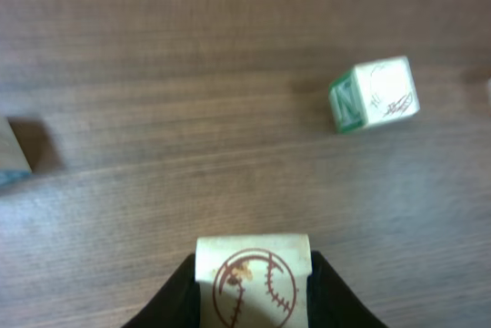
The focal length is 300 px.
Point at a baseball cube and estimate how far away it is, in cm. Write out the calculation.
Location: (374, 95)
Edge pixels: (365, 64), (379, 124)
Apparent span = √((379 − 365)² + (124 − 64)²) = 62 px
True span ≈ 3.1 cm
Depth = focal length × true span / apparent span = 300 × 3.1 / 62 = 15.0 cm
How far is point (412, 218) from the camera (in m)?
0.182
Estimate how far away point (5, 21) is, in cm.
14.6
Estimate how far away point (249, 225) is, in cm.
16.3
